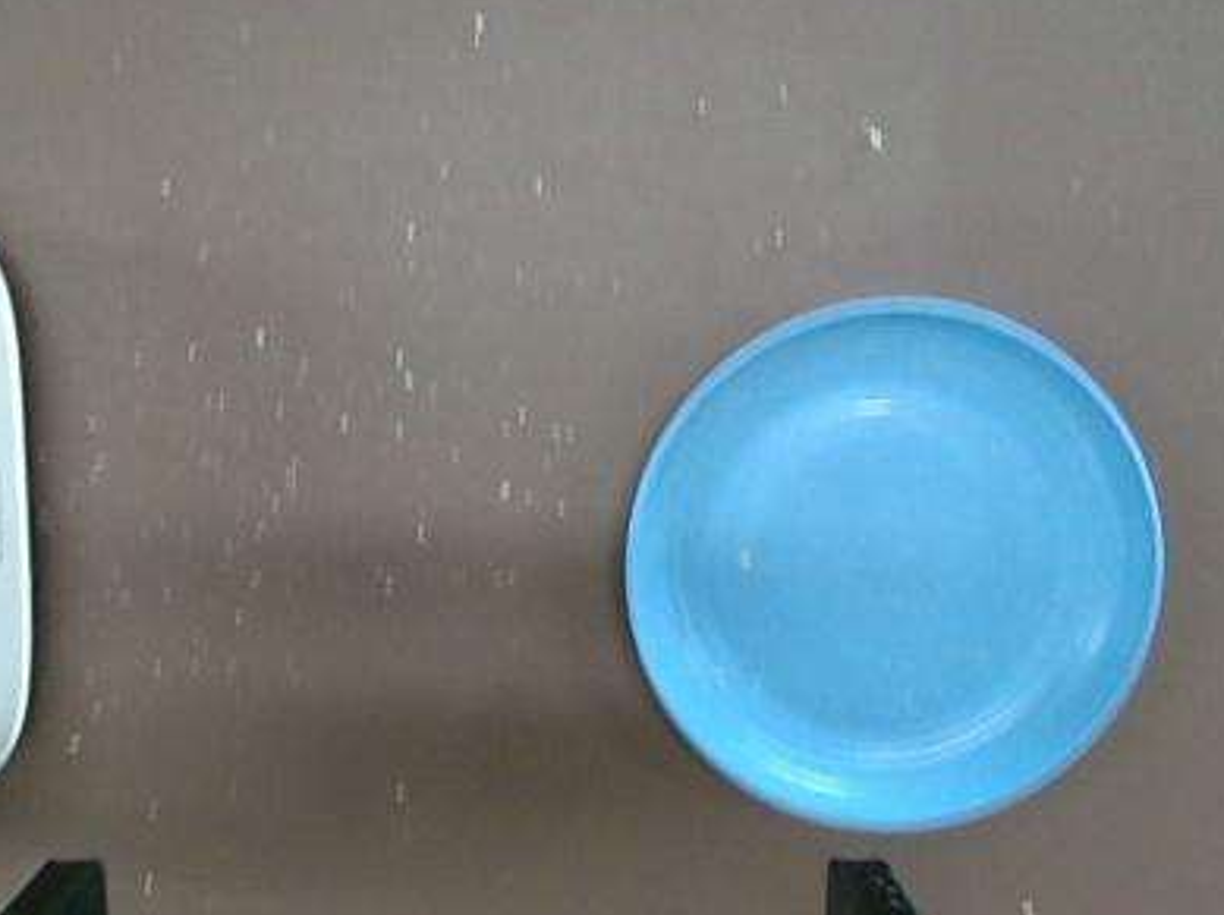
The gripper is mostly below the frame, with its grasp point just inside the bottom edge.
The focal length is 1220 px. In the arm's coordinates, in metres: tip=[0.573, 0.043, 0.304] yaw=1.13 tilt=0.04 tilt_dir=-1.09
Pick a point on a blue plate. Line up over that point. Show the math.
Blue plate: at (898, 554)
Going straight down, the gripper lands at: (540, 492)
Offset right in the image ~ 0.137 m
Offset up in the image ~ -0.026 m
Image right, in the arm's axes = (cos(yaw), sin(yaw)) = (cos(1.13), sin(1.13)) = (0.427, 0.904)
Image up, in the arm's axes = (-sin(yaw), cos(yaw)) = (-0.904, 0.427)
Move = offset right * image right + offset up * image up = 0.137 * (0.427, 0.904) + (-0.026) * (-0.904, 0.427) = (0.082, 0.113) m
Target = tip + move = (0.573, 0.043) + (0.082, 0.113) = (0.655, 0.156) m
Distance to move = sqrt(0.082**2 + 0.113**2) = 0.140 m
Lined up before moving (within 0.02 m)? 0.140 >= 0.02, so no
